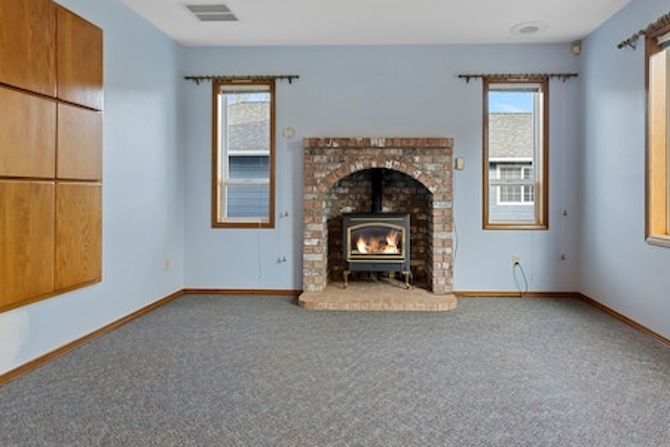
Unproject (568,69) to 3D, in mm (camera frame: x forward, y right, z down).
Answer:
(3999, 2425, -1605)

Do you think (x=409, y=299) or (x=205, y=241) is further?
(x=205, y=241)

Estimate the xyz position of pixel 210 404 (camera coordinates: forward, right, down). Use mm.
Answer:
(2236, -613, 900)

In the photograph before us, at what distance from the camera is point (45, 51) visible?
2.70 m

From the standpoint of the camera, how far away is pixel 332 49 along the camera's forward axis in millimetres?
4280

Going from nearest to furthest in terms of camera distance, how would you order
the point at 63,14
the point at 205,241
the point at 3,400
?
the point at 3,400 < the point at 63,14 < the point at 205,241

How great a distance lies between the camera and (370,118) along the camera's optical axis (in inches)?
168

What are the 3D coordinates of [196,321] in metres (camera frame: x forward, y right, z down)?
(3.67, -1.13, 0.80)

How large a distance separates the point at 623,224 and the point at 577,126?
1231 millimetres

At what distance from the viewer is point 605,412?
1.99 metres

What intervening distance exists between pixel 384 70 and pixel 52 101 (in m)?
2.85

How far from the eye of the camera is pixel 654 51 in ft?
9.26

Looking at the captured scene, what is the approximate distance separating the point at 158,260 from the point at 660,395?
13.0 feet

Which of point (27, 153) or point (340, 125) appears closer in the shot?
point (27, 153)

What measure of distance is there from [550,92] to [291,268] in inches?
129

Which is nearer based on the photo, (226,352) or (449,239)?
(226,352)

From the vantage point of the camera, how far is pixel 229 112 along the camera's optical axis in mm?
4580

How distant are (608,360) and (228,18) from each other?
3.96m

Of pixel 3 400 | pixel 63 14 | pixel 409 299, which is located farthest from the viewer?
pixel 409 299

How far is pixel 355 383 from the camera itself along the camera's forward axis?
241cm

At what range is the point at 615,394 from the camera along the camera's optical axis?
215 cm

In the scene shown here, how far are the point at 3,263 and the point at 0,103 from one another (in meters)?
0.89

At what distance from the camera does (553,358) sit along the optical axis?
8.70 ft
